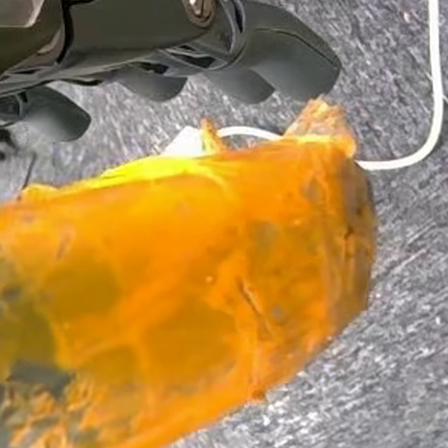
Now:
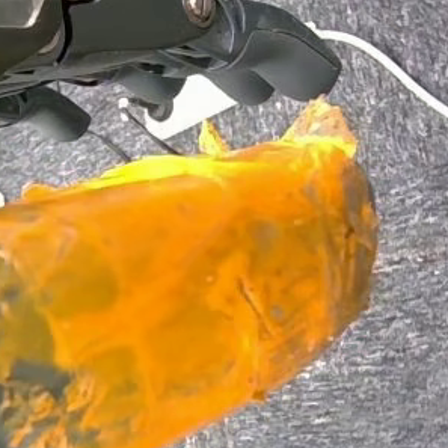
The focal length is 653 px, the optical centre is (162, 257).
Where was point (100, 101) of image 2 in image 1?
hidden
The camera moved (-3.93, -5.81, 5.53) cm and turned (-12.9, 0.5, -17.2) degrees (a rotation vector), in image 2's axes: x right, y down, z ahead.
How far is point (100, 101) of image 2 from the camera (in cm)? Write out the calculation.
In image 1: hidden, so can't triangulate
Estimated depth ≈ 89.4 cm
